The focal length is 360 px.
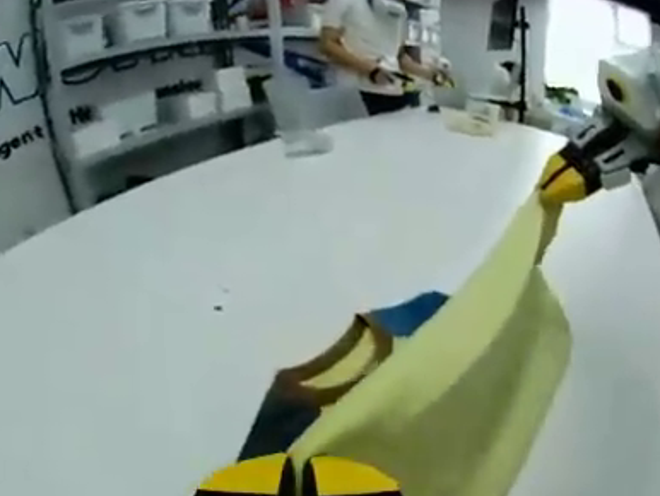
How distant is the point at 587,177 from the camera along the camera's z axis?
26.4 cm

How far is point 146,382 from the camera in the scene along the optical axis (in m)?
0.319

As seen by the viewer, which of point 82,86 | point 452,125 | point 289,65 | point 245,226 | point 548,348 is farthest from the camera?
point 289,65

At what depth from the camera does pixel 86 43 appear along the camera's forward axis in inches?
53.39

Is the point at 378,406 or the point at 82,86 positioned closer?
the point at 378,406

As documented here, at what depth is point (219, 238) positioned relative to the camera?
1.916ft

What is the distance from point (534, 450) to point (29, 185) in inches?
103.30

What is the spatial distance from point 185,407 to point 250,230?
1.173ft

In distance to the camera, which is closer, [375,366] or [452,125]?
[375,366]

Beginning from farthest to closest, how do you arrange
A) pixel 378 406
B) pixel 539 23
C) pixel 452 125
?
1. pixel 539 23
2. pixel 452 125
3. pixel 378 406

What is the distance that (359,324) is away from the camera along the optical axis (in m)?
0.393

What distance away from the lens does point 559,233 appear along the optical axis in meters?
0.603

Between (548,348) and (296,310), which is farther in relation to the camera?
(296,310)

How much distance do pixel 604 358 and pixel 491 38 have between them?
229.4 cm

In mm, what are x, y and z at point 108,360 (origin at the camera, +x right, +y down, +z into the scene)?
(-252, 122, 344)

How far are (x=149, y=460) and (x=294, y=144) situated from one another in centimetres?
93.0

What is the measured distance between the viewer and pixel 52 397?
28.6 cm

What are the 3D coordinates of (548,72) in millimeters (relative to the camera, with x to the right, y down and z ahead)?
(3187, -2638, 4158)

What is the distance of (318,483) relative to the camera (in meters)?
0.083

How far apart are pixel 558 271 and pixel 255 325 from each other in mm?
459

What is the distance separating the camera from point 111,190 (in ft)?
7.158

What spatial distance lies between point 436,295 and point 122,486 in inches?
15.69

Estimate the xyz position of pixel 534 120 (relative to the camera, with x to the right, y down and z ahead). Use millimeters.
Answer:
(1851, -1197, 2783)
